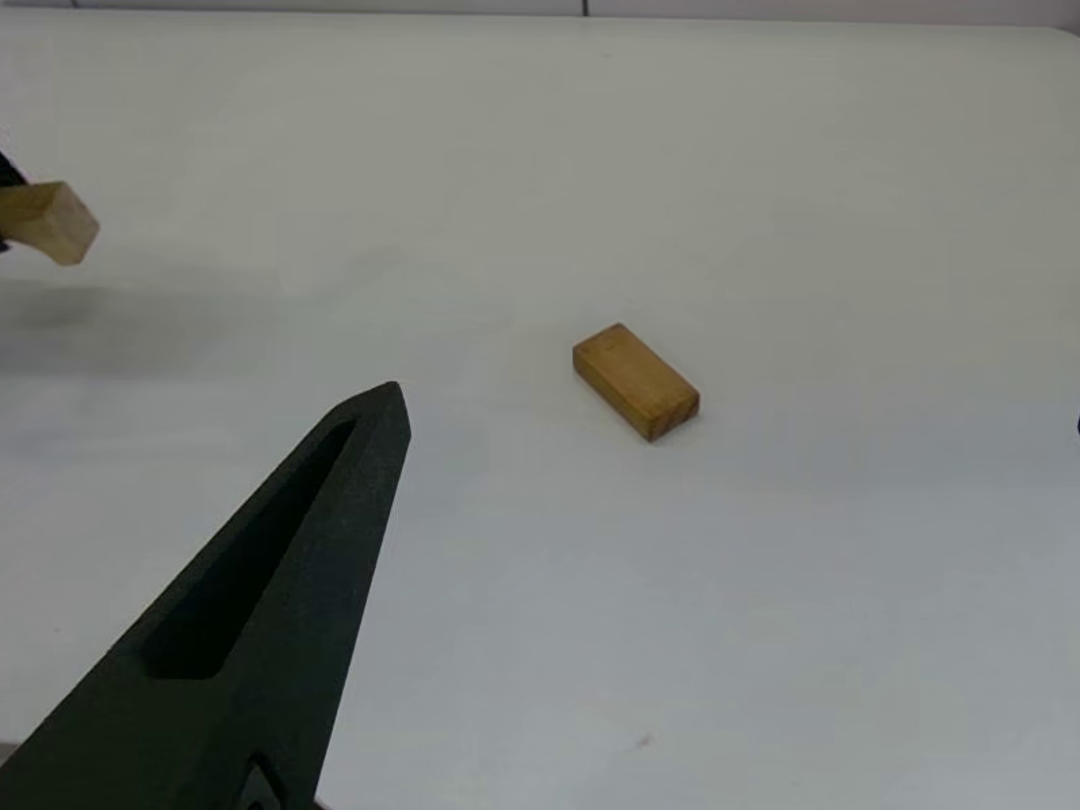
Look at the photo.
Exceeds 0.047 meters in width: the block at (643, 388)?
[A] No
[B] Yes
[A]

